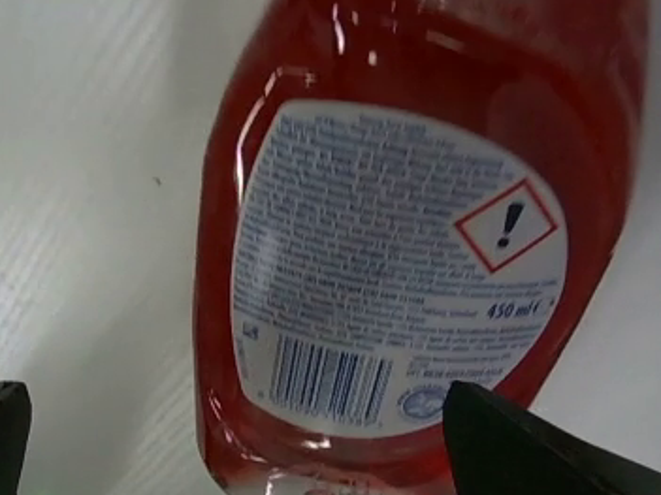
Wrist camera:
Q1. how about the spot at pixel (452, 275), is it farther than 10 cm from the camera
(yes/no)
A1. yes

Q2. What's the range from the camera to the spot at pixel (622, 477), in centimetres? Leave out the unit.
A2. 9.5

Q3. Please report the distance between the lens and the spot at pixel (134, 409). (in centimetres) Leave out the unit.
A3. 25.6

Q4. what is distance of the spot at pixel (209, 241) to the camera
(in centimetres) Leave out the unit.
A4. 16.3

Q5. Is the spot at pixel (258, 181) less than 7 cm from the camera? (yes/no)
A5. no

